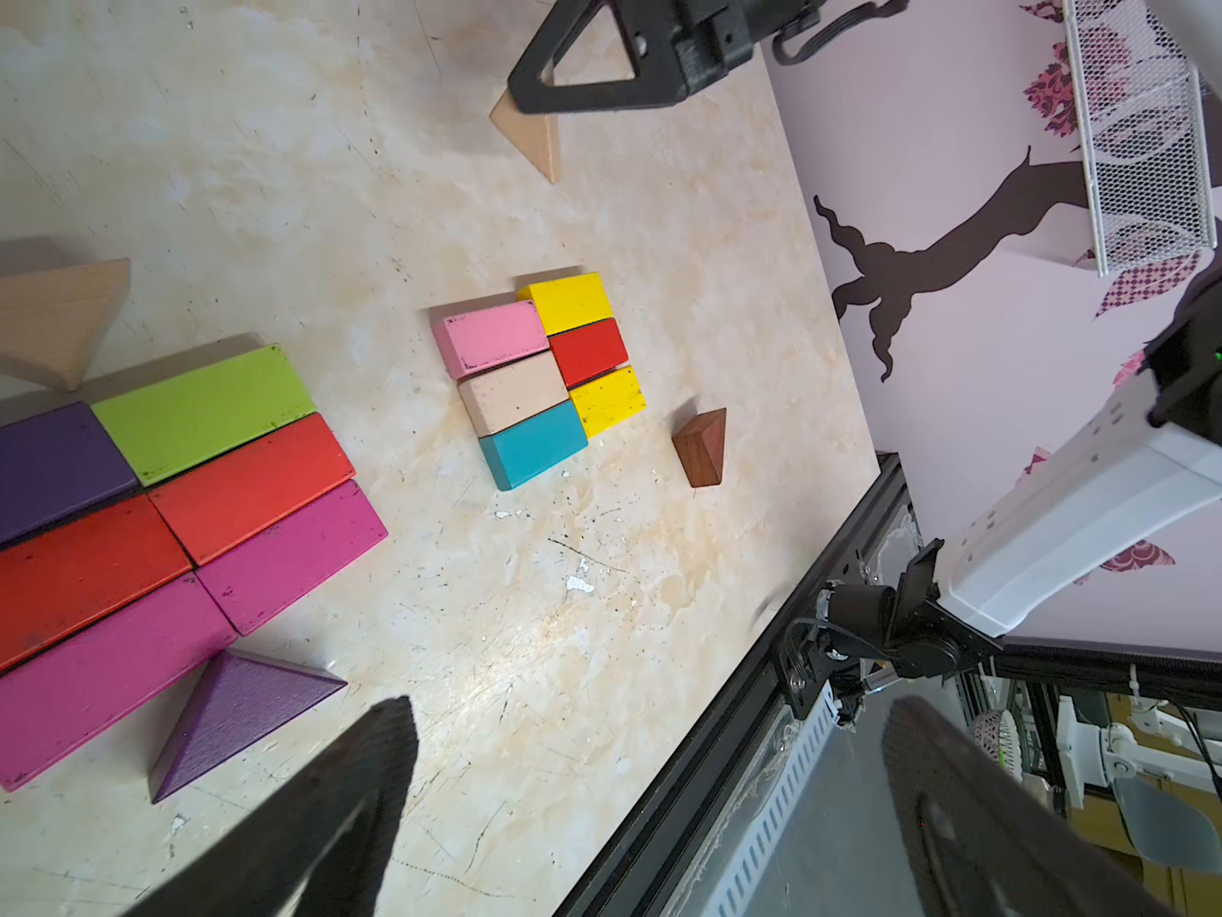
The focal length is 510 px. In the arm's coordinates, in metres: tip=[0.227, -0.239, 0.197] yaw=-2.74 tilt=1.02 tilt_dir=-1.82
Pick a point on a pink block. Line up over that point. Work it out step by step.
Pink block: pixel (81, 685)
Spot straight below the gripper: (344, 653)
Gap right in the image ≈ -0.078 m
Gap up in the image ≈ -0.002 m
Image right, in the arm's axes = (cos(yaw), sin(yaw)) = (cos(-2.74), sin(-2.74)) = (-0.920, -0.391)
Image up, in the arm's axes = (-sin(yaw), cos(yaw)) = (0.391, -0.920)
Move = gap right × image right + gap up × image up = -0.078 × (-0.920, -0.391) + (-0.002) × (0.391, -0.920) = (0.071, 0.032) m
Goal = tip + move = (0.227, -0.239) + (0.071, 0.032) = (0.298, -0.207) m
Distance to move = √(0.071² + 0.032²) = 0.078 m
Lined up before the move (within 0.02 m)? 0.078 ≥ 0.02, so no
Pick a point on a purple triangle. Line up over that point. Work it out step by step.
Purple triangle: pixel (253, 692)
Spot straight below the gripper: (344, 653)
Gap right in the image ≈ -0.035 m
Gap up in the image ≈ -0.007 m
Image right, in the arm's axes = (cos(yaw), sin(yaw)) = (cos(-2.74), sin(-2.74)) = (-0.920, -0.391)
Image up, in the arm's axes = (-sin(yaw), cos(yaw)) = (0.391, -0.920)
Move = gap right × image right + gap up × image up = -0.035 × (-0.920, -0.391) + (-0.007) × (0.391, -0.920) = (0.029, 0.020) m
Goal = tip + move = (0.227, -0.239) + (0.029, 0.020) = (0.256, -0.219) m
Distance to move = √(0.029² + 0.020²) = 0.035 m
Lined up before the move (within 0.02 m)? 0.035 ≥ 0.02, so no
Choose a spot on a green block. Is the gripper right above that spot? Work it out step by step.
Green block: pixel (188, 418)
Spot straight below the gripper: (344, 653)
Gap right in the image ≈ -0.068 m
Gap up in the image ≈ 0.081 m
Image right, in the arm's axes = (cos(yaw), sin(yaw)) = (cos(-2.74), sin(-2.74)) = (-0.920, -0.391)
Image up, in the arm's axes = (-sin(yaw), cos(yaw)) = (0.391, -0.920)
Move = gap right × image right + gap up × image up = -0.068 × (-0.920, -0.391) + 0.081 × (0.391, -0.920) = (0.094, -0.048) m
Goal = tip + move = (0.227, -0.239) + (0.094, -0.048) = (0.321, -0.287) m
Distance to move = √(0.094² + (-0.048)²) = 0.106 m
Lined up (within 0.02 m)? 0.106 ≥ 0.02, so no
